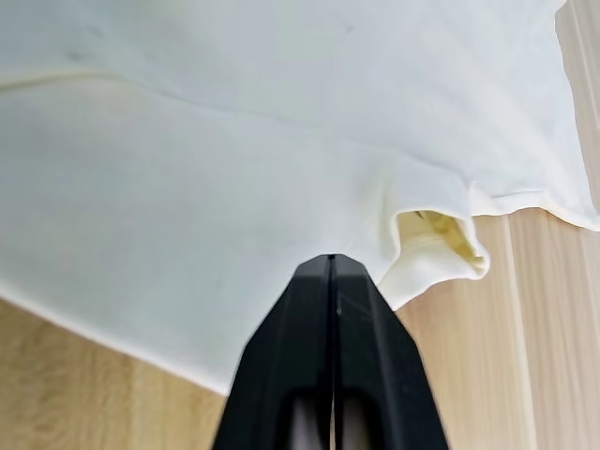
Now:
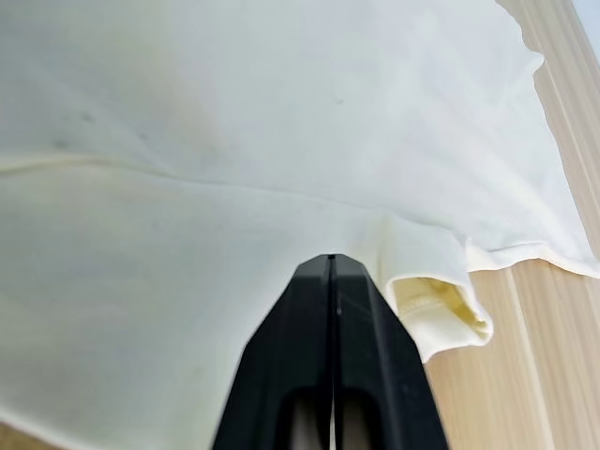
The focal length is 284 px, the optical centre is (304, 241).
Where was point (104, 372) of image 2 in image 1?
[105, 254]
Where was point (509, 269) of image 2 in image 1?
[508, 215]
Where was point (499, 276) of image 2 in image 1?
[498, 219]
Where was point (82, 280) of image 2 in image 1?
[82, 167]
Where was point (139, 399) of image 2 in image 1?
[138, 282]
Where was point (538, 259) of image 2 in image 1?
[537, 208]
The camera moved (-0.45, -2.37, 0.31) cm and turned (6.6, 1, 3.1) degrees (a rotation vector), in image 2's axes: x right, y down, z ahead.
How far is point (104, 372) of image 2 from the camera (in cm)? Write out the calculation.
Match in image 1: (105, 254)
Lens distortion: small
Corrected for the turn = (105, 254) rotated by (-6.6, -1, -3.1) degrees = (97, 299)
Shift in y = 299 - 372 = -73 px
Pixels from centre = 299 - 241 = 58 px
Depth = (focal length * move down - pixels from centre * move ahead) / shift = (284 * (-2.37) - 58 * 0.31) / (-73) = (-673.08 - 17.98) / (-73) = -691.06 / (-73) = 9.5 cm
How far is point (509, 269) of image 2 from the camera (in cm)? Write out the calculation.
Match in image 1: (508, 215)
Lens distortion: small
Corrected for the turn = (508, 215) rotated by (-6.6, -1, -3.1) degrees = (499, 237)
Shift in y = 237 - 269 = -32 px
Pixels from centre = 237 - 241 = -4 px
Depth = (focal length * move down - pixels from centre * move ahead) / shift = (284 * (-2.37) - (-4) * 0.31) / (-32) = (-673.08 - (-1.24)) / (-32) = -671.84 / (-32) = 21.0 cm
